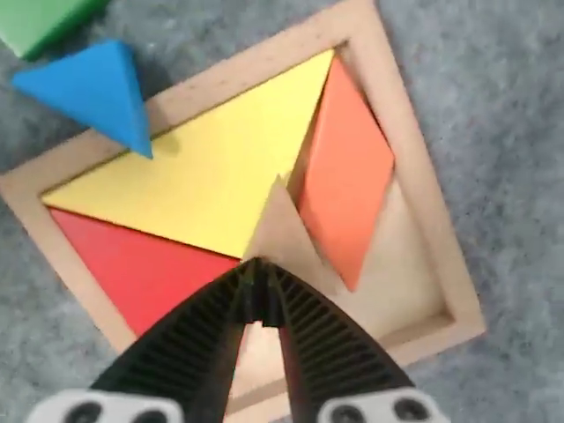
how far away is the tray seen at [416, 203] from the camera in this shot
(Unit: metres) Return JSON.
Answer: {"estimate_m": 0.13}
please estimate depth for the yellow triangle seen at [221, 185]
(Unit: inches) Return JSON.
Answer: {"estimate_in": 5}
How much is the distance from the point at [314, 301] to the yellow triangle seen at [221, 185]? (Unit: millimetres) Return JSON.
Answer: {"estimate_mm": 44}
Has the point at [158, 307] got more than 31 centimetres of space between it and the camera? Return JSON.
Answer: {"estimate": false}
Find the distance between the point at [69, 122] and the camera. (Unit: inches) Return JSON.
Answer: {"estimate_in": 5}
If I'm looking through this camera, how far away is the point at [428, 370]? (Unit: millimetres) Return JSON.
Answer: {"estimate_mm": 158}
